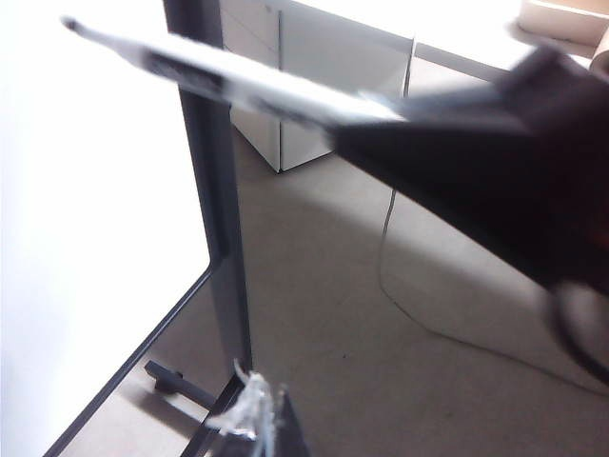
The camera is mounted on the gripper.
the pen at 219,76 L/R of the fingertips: left
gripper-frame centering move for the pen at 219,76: left 0.8 inches, up 2.2 inches
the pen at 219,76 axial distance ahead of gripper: 3.2 inches
